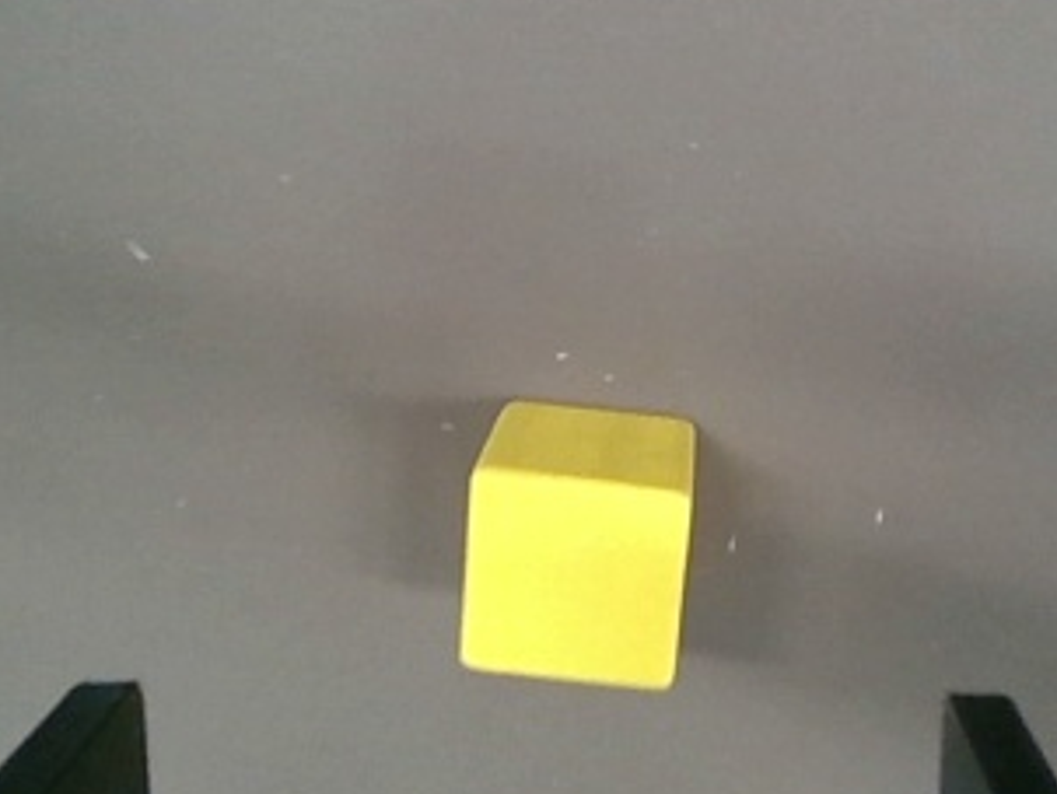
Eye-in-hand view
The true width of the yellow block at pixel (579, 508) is 4.9 cm.
